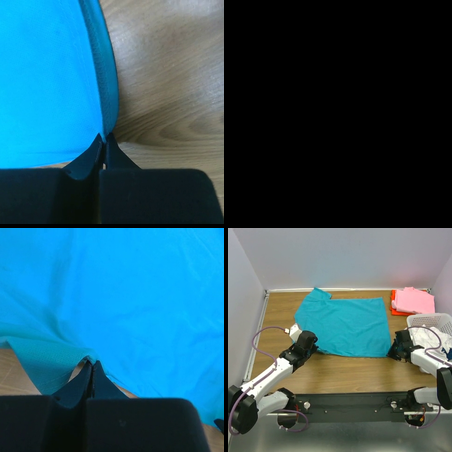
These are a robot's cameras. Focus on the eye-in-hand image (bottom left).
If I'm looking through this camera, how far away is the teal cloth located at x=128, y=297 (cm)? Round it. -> ~28 centimetres
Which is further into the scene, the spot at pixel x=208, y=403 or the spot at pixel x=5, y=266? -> the spot at pixel x=208, y=403
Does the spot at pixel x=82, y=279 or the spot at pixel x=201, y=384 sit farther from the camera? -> the spot at pixel x=201, y=384
